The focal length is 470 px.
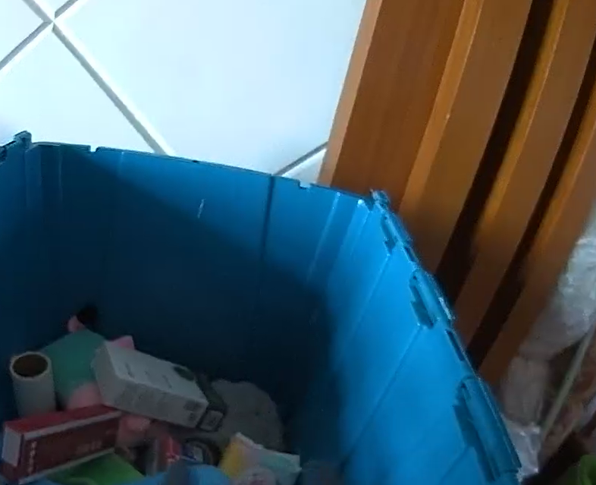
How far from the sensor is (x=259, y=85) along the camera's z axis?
683 mm

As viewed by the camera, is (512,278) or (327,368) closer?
(327,368)

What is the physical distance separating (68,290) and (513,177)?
65.2cm

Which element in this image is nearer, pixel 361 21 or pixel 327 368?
pixel 327 368

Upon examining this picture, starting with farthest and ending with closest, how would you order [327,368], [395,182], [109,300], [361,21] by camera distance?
[395,182] > [361,21] > [109,300] > [327,368]

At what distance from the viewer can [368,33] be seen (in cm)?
58.5

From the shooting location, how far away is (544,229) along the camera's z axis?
0.749 meters

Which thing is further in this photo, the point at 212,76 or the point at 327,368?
the point at 212,76

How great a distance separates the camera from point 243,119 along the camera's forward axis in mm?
702

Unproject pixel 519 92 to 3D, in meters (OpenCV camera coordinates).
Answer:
(0.336, -0.246, 0.638)

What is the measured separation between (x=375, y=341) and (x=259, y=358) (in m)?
0.242

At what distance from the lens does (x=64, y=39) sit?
0.577 meters

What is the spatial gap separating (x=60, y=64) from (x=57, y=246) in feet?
0.980

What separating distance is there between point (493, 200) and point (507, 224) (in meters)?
0.049

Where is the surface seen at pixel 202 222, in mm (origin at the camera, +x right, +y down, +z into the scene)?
(-102, -23, 495)

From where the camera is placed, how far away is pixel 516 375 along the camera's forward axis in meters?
0.891

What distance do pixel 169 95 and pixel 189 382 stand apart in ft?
1.381

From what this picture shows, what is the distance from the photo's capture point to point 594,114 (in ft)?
2.152

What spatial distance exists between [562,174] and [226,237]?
58.9cm

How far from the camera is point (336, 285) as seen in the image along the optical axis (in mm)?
495

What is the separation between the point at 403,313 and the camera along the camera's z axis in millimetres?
322

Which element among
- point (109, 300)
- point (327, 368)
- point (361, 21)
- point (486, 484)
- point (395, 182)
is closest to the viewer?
point (486, 484)

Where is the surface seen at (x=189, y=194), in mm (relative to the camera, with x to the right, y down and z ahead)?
(-112, -53, 485)
